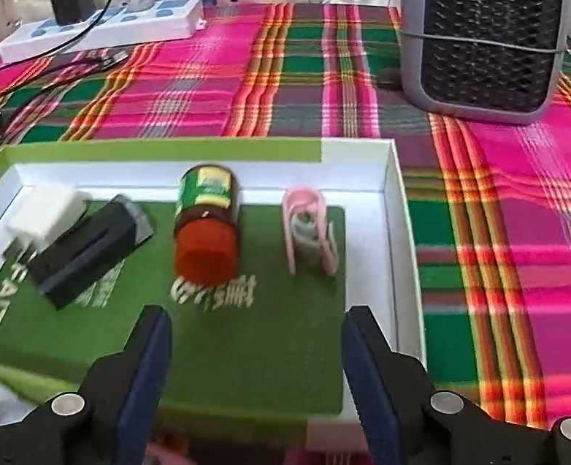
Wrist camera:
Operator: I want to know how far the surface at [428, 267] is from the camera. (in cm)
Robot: approximately 21.1 cm
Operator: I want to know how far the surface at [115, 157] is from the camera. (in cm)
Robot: approximately 24.3 cm
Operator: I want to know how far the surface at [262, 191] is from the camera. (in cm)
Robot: approximately 24.8 cm
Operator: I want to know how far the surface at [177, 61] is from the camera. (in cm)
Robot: approximately 38.3 cm
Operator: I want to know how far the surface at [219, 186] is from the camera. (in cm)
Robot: approximately 20.9 cm
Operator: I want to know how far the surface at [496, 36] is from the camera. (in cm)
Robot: approximately 24.4 cm
